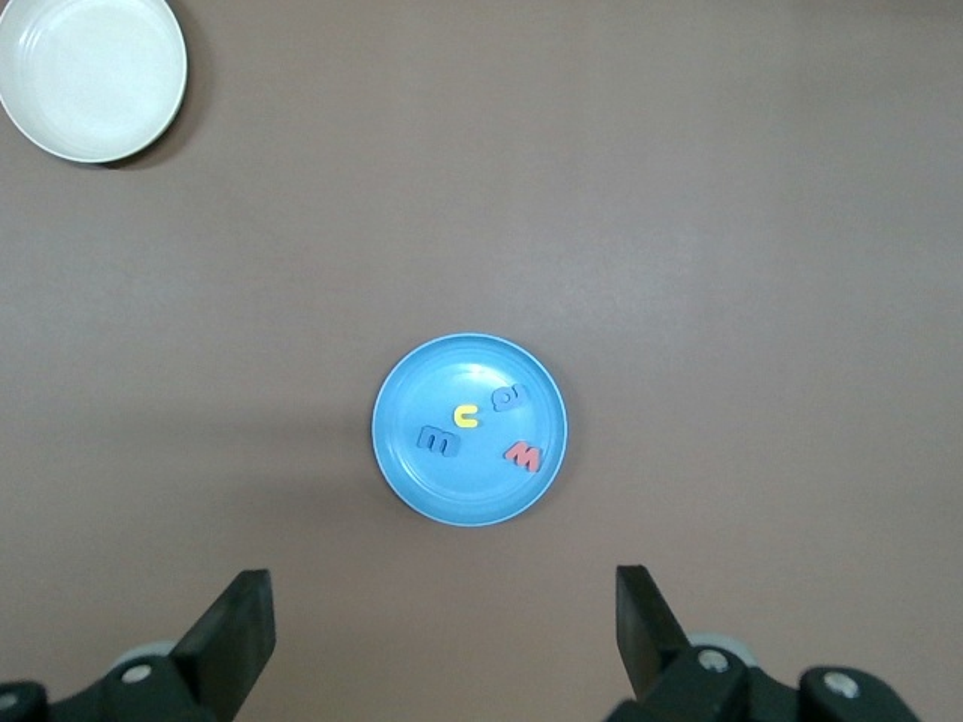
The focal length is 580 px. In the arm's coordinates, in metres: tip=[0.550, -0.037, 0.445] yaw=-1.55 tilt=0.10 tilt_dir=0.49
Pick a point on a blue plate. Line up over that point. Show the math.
Blue plate: pixel (470, 424)
Going straight down, the gripper lands at: (489, 408)
Offset right in the image ≈ -0.020 m
Offset up in the image ≈ -0.017 m
Image right, in the arm's axes = (cos(yaw), sin(yaw)) = (cos(-1.55), sin(-1.55)) = (0.021, -1.000)
Image up, in the arm's axes = (-sin(yaw), cos(yaw)) = (1.000, 0.021)
Move = offset right × image right + offset up × image up = -0.020 × (0.021, -1.000) + (-0.017) × (1.000, 0.021) = (-0.017, 0.020) m
Goal = tip + move = (0.550, -0.037) + (-0.017, 0.020) = (0.533, -0.017) m
Distance to move = √((-0.017)² + 0.020²) = 0.026 m
Already lined up (within 0.02 m)? 0.026 ≥ 0.02, so no
